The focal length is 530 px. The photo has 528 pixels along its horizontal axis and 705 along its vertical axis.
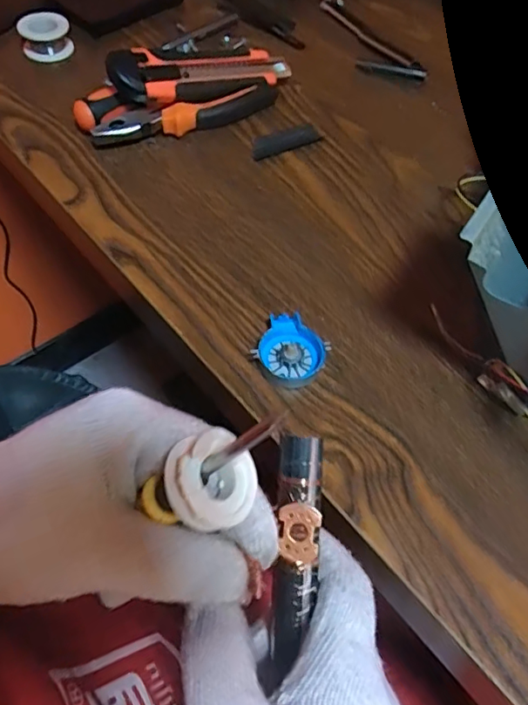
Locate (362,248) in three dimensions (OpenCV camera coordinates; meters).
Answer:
(0.072, -0.075, 0.386)

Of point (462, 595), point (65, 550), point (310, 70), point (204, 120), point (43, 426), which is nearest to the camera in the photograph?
point (65, 550)

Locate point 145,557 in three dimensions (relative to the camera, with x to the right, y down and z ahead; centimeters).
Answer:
(-4.4, 7.6, 19.8)

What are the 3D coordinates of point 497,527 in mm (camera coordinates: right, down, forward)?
(122, 91, 279)

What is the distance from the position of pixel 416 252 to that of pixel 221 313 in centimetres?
14.5

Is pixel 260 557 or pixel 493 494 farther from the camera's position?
pixel 493 494

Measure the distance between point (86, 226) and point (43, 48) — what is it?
20.5 cm

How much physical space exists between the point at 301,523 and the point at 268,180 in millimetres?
275

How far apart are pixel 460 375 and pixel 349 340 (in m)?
0.071

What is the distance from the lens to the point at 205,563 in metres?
0.200

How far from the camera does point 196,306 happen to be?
1.147 ft

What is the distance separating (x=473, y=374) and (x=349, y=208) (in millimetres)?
157

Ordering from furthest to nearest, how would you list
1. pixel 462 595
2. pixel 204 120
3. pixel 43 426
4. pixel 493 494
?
pixel 204 120, pixel 493 494, pixel 462 595, pixel 43 426

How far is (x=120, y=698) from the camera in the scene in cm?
25.7

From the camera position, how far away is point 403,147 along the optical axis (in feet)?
1.436

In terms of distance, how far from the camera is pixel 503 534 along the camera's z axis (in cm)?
27.7

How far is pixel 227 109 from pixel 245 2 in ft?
0.558

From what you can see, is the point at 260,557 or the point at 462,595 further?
the point at 462,595

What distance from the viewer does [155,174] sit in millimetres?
402

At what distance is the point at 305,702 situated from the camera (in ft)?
0.626

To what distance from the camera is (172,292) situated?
35.2 centimetres

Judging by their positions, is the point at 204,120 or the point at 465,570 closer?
the point at 465,570

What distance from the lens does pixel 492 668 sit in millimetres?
246
